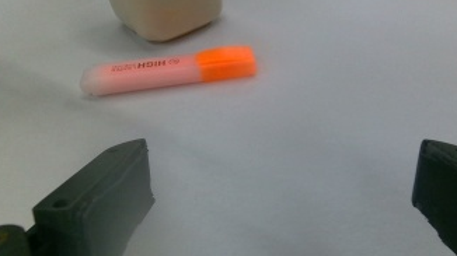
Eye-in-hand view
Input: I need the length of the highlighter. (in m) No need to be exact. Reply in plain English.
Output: Roughly 0.12 meters at its longest.
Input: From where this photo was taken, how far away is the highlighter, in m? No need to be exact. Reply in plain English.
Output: 0.21 meters, roughly.
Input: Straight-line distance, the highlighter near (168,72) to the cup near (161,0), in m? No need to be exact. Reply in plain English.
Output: Close to 0.06 meters.
